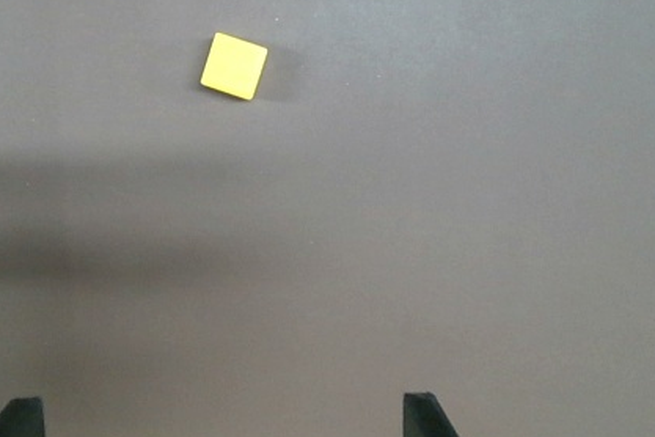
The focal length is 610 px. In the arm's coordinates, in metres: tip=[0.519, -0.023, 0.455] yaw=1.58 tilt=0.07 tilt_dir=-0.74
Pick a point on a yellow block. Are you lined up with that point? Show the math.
Yellow block: at (234, 63)
Where the gripper would land: (270, 166)
Gap right in the picture ≈ -0.032 m
Gap up in the picture ≈ 0.102 m
Picture right, in the arm's axes = (cos(yaw), sin(yaw)) = (cos(1.58), sin(1.58)) = (-0.009, 1.000)
Picture up, in the arm's axes = (-sin(yaw), cos(yaw)) = (-1.000, -0.009)
Move = gap right · picture right + gap up · picture up = -0.032 · (-0.009, 1.000) + 0.102 · (-1.000, -0.009) = (-0.102, -0.033) m
Target = tip + move = (0.519, -0.023) + (-0.102, -0.033) = (0.417, -0.056) m
Distance to move = √((-0.102)² + (-0.033)²) = 0.107 m
Lined up (within 0.02 m)? 0.107 ≥ 0.02, so no
